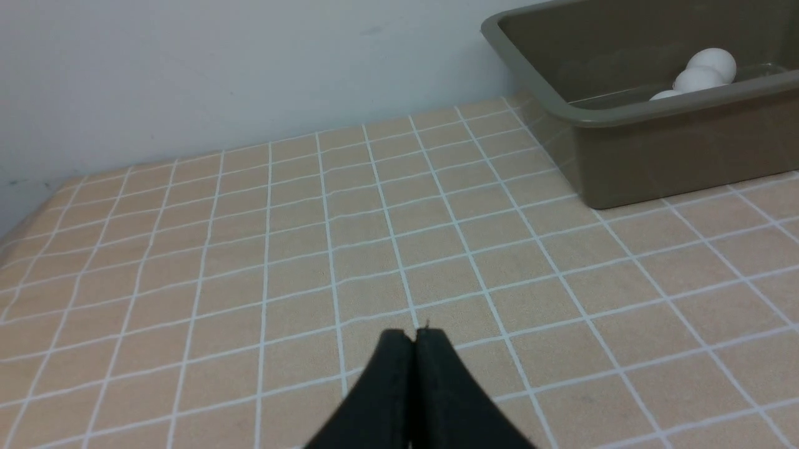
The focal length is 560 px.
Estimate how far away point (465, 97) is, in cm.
58.5
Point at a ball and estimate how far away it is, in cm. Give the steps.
Pixel: (714, 58)
Edges: (695, 54), (736, 71)
Size in the image = sqrt((736 - 695)**2 + (71 - 54)**2) = 44 px
Real size ~ 3.6 cm
Distance = focal length * real size / size in the image = 560 * 3.6 / 44 = 45.8 cm
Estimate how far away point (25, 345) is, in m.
0.379
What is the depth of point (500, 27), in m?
0.491
